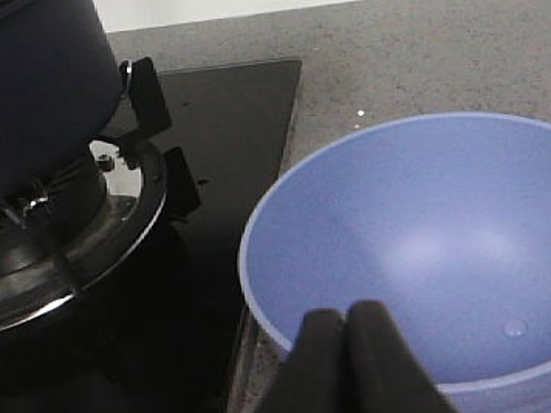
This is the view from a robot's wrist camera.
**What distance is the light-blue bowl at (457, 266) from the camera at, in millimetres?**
345mm

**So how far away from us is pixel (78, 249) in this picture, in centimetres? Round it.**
41cm

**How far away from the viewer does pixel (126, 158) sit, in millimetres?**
477mm

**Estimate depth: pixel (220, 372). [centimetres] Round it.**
34cm

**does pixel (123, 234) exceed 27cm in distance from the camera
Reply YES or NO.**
YES

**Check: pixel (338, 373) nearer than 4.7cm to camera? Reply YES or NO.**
NO

